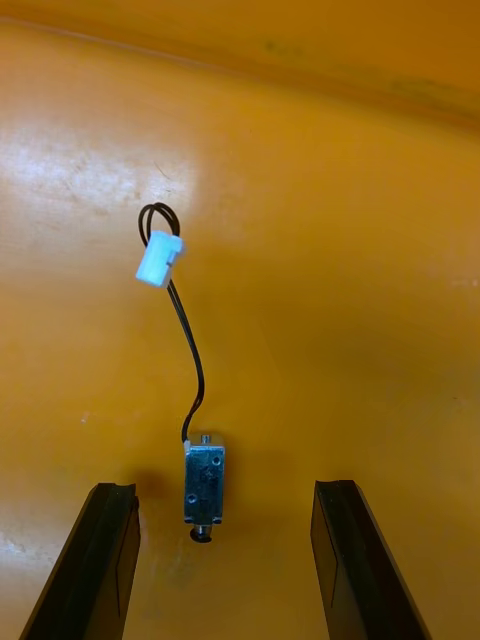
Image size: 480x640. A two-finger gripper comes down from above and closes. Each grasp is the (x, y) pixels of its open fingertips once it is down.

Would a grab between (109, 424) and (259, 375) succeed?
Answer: No

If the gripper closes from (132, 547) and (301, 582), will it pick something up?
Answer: No

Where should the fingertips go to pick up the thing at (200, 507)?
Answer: [[149, 483], [263, 483]]

